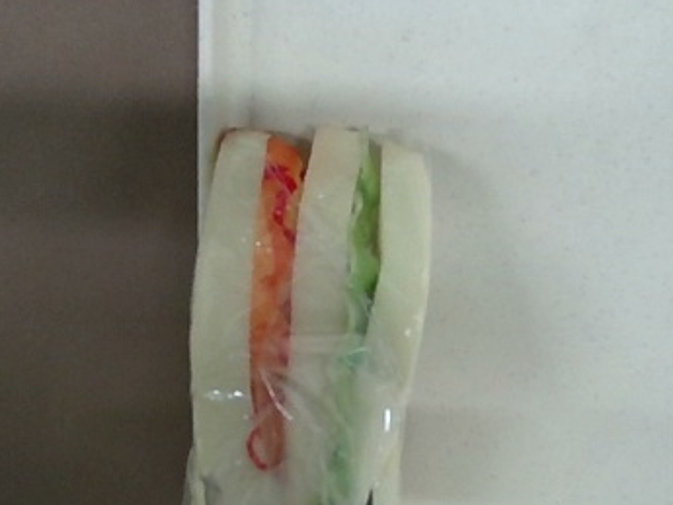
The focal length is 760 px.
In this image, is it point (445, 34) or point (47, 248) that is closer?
point (445, 34)

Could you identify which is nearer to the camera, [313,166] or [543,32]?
[313,166]

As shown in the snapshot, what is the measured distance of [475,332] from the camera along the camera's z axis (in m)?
0.205

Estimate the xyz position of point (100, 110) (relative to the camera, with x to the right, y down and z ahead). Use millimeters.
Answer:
(-61, -37, 203)

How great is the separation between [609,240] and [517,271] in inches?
1.00

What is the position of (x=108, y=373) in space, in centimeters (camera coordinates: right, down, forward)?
(-6.5, 3.5, 22.2)

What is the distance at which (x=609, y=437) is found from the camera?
0.210m

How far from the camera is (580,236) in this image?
7.72 inches

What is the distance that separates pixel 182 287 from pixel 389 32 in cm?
8.9

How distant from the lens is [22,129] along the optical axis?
0.206m

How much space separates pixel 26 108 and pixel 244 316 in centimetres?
10.3

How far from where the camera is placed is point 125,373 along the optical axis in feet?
0.726

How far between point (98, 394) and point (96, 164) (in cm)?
6.7

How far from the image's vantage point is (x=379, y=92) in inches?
7.53

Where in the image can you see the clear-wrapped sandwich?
[303,320]

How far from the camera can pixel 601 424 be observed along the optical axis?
0.209m

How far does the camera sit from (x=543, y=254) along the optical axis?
7.80 inches
